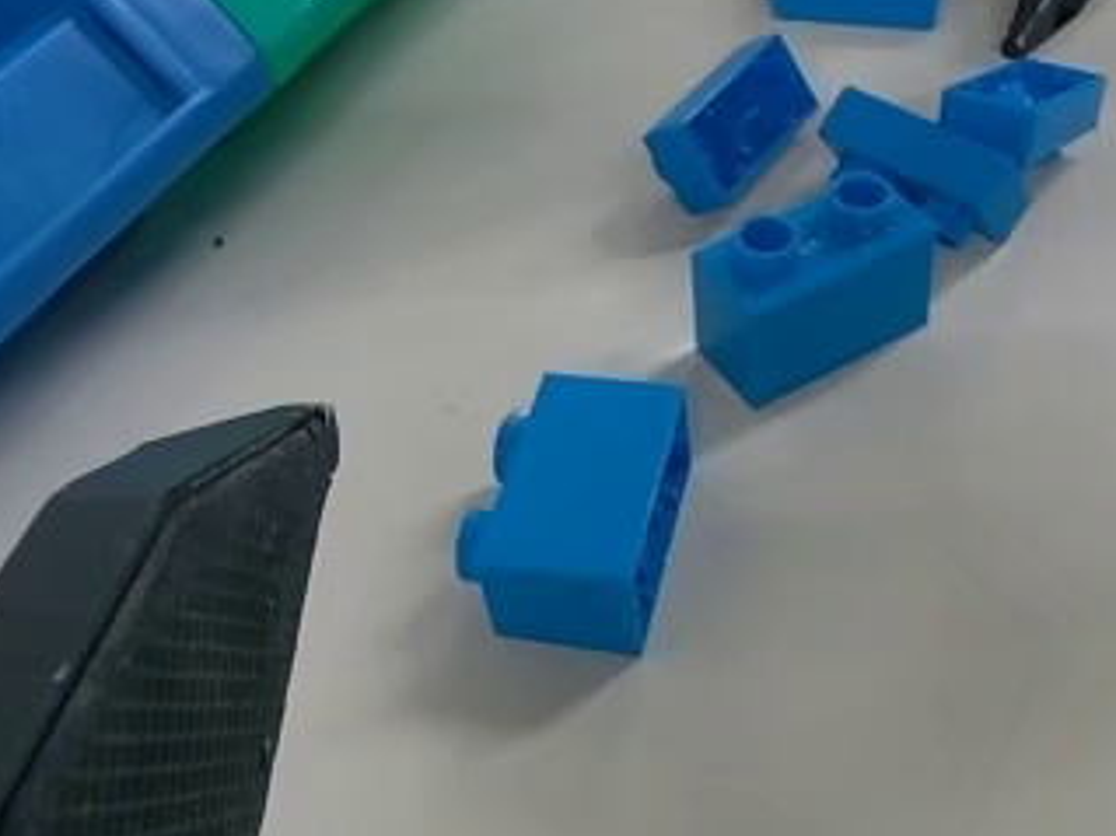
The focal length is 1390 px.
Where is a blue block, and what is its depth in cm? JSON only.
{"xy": [568, 554], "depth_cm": 16.7}
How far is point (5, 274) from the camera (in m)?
0.188
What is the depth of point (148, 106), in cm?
20.9
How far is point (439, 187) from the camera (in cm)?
24.2
